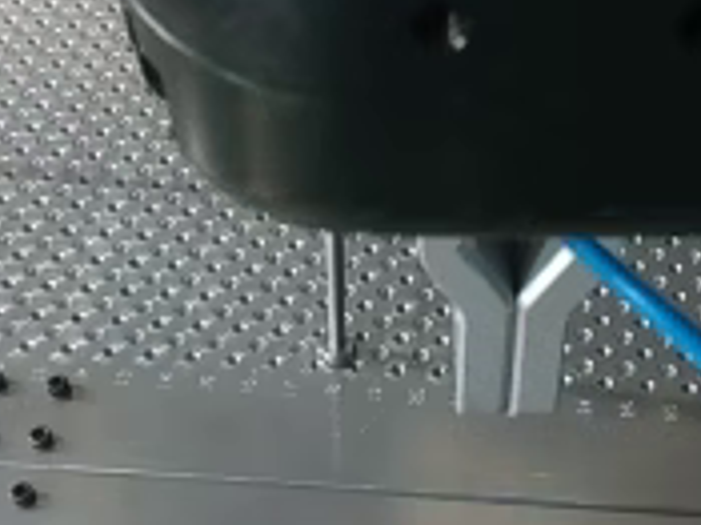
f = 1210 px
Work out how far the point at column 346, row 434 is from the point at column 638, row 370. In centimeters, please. roughly 14.6cm
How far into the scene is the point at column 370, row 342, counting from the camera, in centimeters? roughly 59.5cm
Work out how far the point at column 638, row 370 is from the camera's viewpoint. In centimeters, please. roughly 58.1cm
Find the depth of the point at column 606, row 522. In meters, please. roughly 0.522m
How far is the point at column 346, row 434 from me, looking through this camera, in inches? roughly 21.9in
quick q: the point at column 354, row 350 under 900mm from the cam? yes
